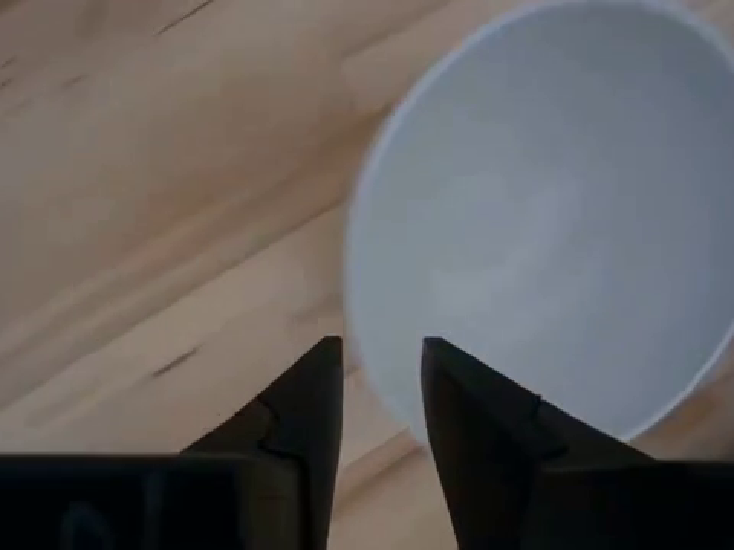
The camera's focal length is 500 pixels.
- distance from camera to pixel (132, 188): 177 mm.
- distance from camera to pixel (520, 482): 62 mm.
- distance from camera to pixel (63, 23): 158 mm.
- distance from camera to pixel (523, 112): 187 mm.
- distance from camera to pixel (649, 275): 200 mm.
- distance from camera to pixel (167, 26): 167 mm.
